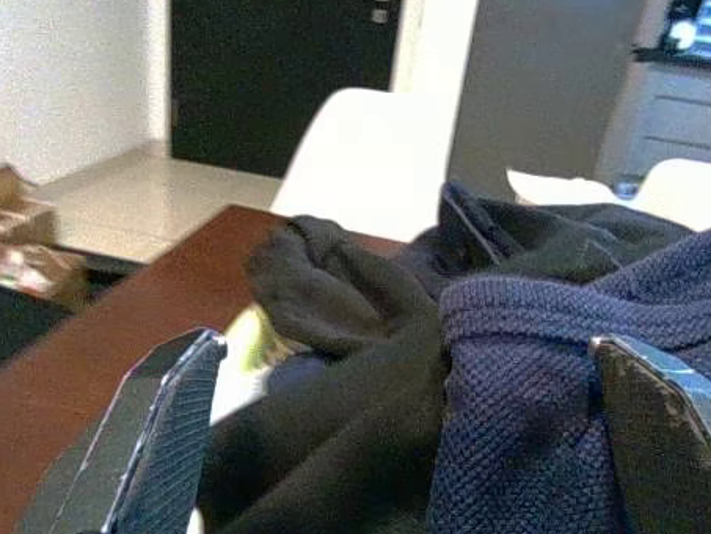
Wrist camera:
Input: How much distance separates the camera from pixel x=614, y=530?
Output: Pixel x=614, y=530 sits about 9.9 centimeters away.
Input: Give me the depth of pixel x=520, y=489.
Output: Looks like 10.2 centimeters.
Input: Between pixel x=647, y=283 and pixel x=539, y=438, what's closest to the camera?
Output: Pixel x=539, y=438 sits closer.
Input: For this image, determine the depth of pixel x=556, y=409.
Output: 10.5 centimeters.
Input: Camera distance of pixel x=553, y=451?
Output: Looks like 10.3 centimeters.
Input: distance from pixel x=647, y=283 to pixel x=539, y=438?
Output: Roughly 4.8 centimeters in a straight line.
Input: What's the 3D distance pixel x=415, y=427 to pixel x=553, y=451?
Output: Close to 2.4 centimeters.
